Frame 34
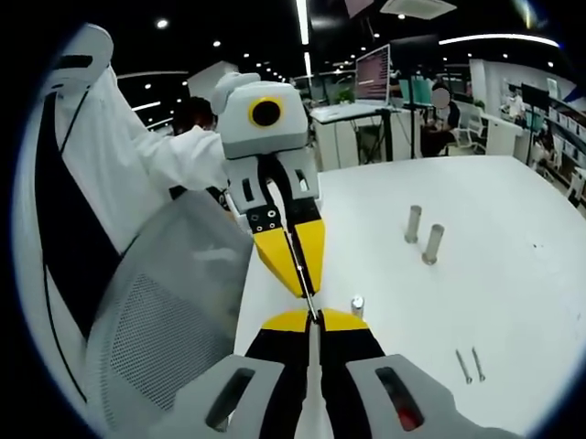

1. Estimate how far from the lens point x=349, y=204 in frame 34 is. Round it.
It's about 43 cm away.
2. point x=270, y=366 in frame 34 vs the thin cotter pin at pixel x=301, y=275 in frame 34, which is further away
The thin cotter pin at pixel x=301, y=275 in frame 34 lies farther out.
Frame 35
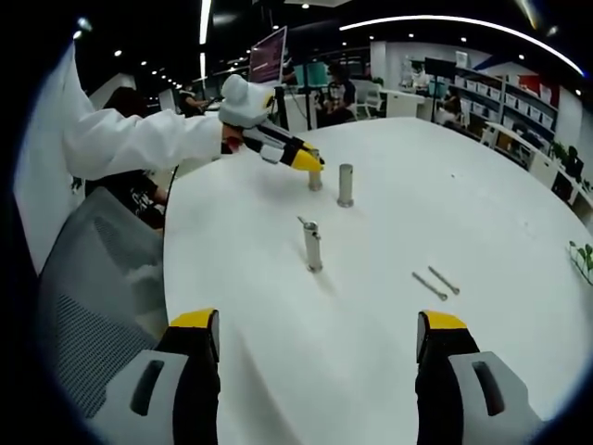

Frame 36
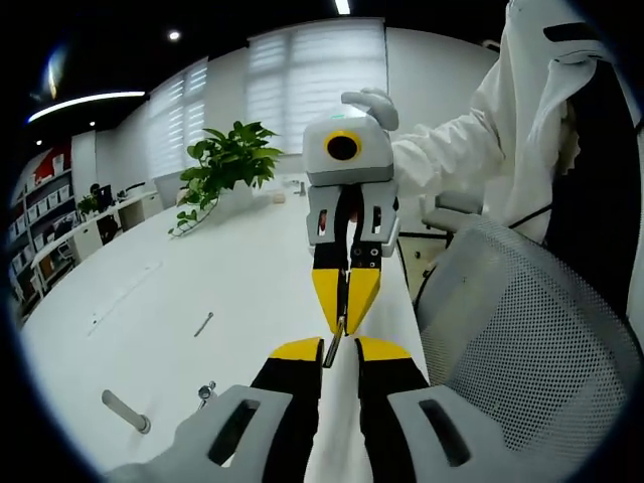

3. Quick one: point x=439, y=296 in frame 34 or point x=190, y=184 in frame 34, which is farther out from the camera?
Point x=190, y=184 in frame 34.
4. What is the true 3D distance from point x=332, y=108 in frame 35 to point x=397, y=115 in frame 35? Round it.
It comes to 162 cm.
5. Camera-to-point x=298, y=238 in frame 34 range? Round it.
About 13 cm from the camera.
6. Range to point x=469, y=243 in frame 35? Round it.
22 cm or so.
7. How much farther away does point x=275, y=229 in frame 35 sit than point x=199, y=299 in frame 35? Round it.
8 cm behind.
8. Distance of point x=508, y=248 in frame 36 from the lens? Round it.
Approximately 18 cm.
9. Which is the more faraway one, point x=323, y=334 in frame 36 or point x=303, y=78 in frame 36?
Point x=303, y=78 in frame 36, it's more distant.
